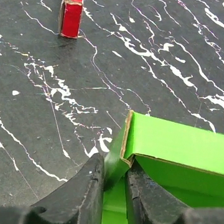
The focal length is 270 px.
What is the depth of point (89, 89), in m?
0.221
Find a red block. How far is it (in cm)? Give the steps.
Position in the image: (71, 9)
Edge pixels: (61, 6), (82, 9)
Apparent size = sqrt((82 - 61)^2 + (9 - 6)^2) = 21 px
True size: about 1.7 cm
Depth = focal length * true size / apparent size = 270 * 1.7 / 21 = 21.9 cm
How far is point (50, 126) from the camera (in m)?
0.194
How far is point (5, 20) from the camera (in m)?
0.233
